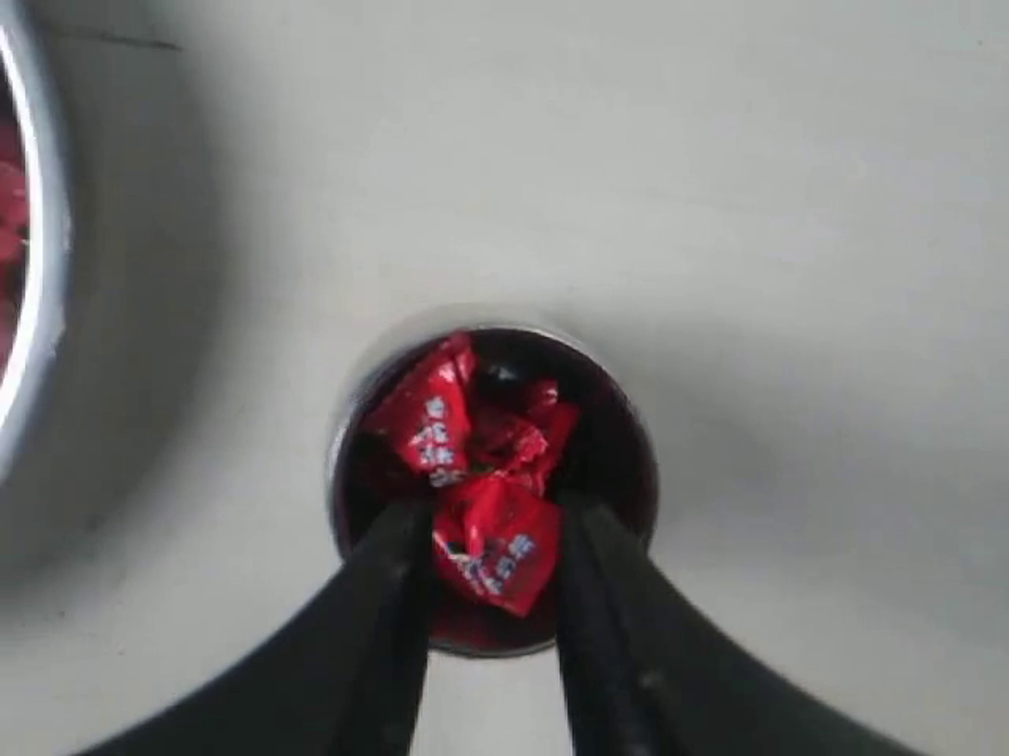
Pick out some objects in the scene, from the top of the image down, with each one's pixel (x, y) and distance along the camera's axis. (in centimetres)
large metal bowl: [41, 315], 17.7 cm
red wrapped candy: [424, 421], 15.8 cm
red wrapped candy: [500, 440], 16.5 cm
red wrapped candy: [495, 541], 15.4 cm

